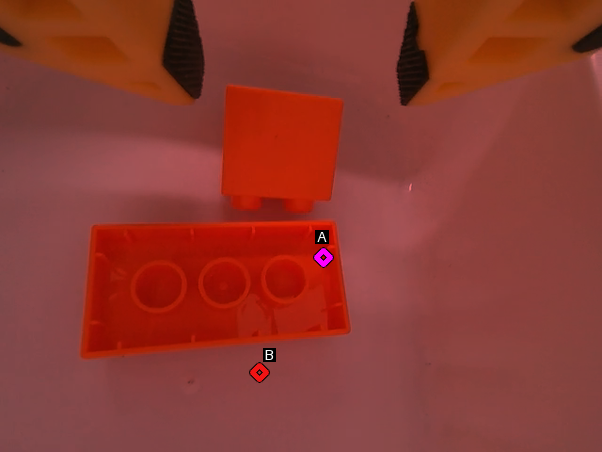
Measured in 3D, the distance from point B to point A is 3.6 cm.
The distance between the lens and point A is 10.6 cm.
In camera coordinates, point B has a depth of 10.1 cm.
